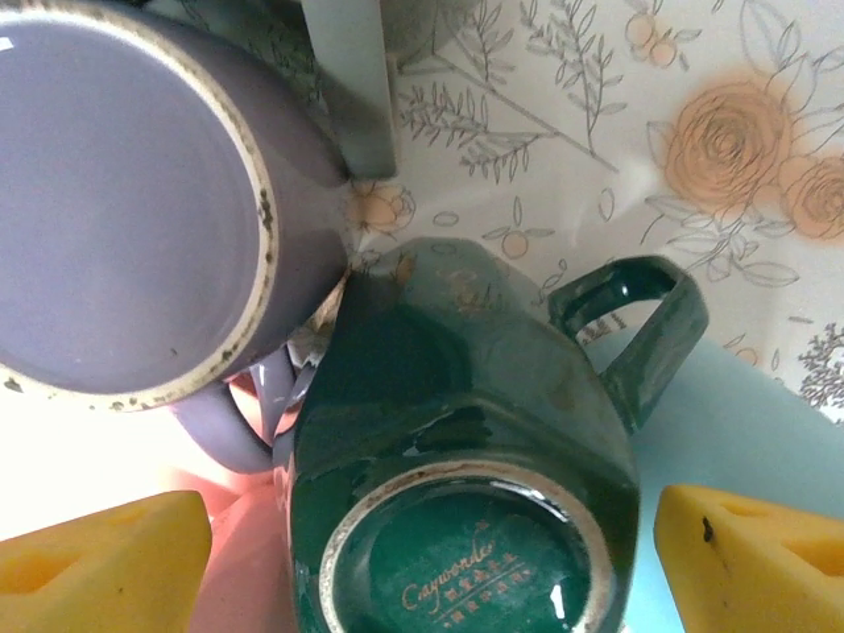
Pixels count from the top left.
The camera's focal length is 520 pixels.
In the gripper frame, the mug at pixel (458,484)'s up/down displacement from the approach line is 17 millimetres up.
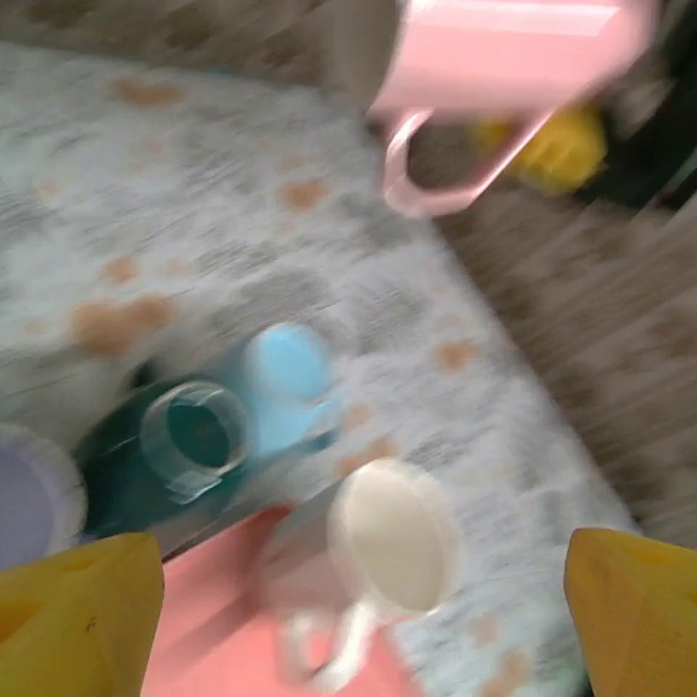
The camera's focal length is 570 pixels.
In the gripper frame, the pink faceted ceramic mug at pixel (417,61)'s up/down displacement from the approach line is 76 millimetres up.
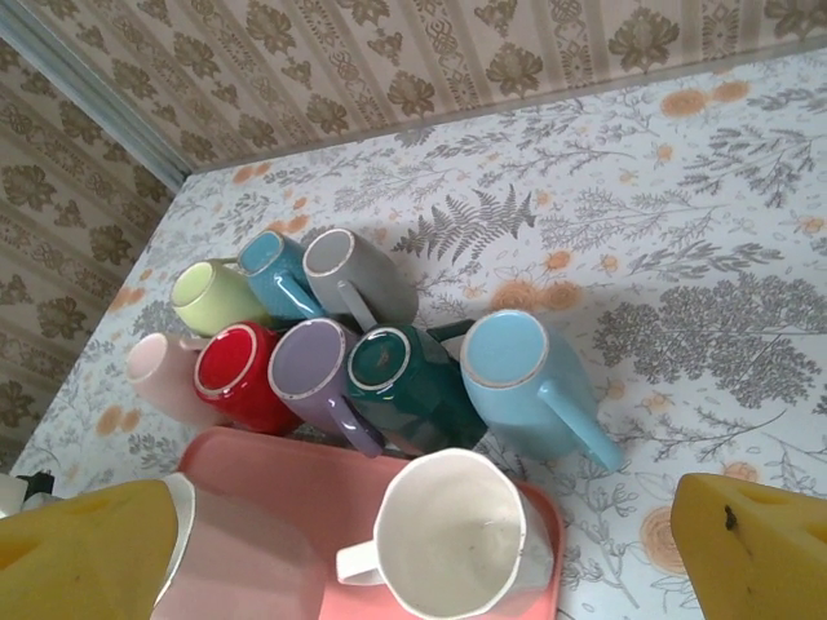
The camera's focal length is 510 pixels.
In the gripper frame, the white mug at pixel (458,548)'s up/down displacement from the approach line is 204 millimetres down.
